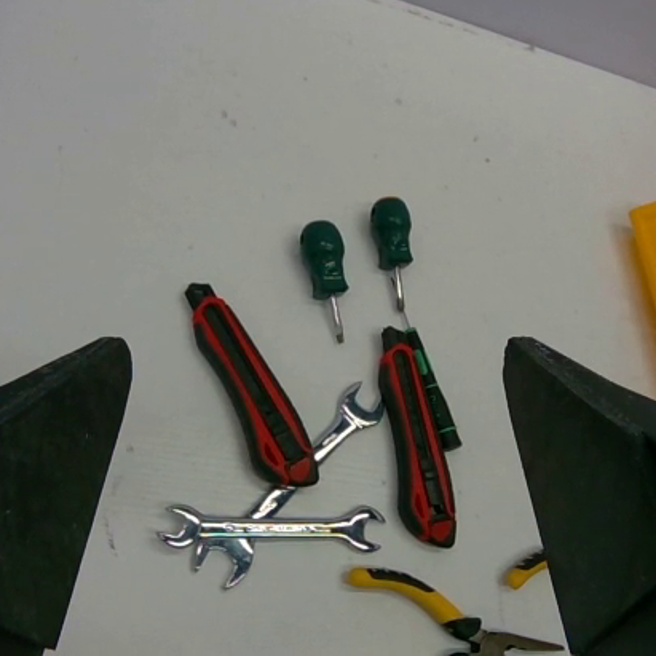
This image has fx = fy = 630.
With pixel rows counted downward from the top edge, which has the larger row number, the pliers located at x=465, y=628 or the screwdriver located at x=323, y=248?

the pliers

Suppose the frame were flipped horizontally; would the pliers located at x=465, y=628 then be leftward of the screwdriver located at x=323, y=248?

yes

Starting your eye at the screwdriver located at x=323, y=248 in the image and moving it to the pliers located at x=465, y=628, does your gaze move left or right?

right

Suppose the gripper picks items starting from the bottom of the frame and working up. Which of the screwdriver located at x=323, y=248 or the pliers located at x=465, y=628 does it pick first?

the pliers

